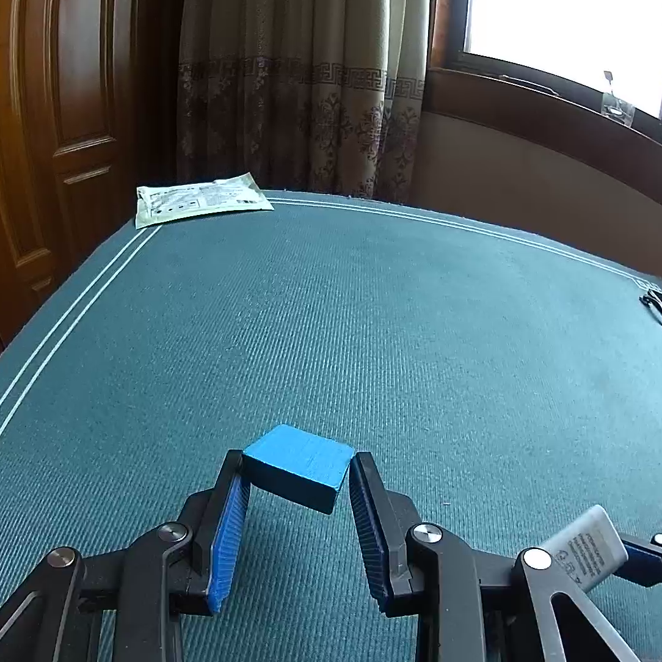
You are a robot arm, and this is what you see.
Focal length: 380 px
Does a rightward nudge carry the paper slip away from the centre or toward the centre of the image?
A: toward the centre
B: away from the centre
A

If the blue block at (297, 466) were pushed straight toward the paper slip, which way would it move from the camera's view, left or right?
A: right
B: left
B

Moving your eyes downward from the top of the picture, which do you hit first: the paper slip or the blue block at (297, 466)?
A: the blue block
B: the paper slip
B

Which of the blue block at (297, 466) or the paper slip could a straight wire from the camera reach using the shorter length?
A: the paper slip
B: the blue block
B

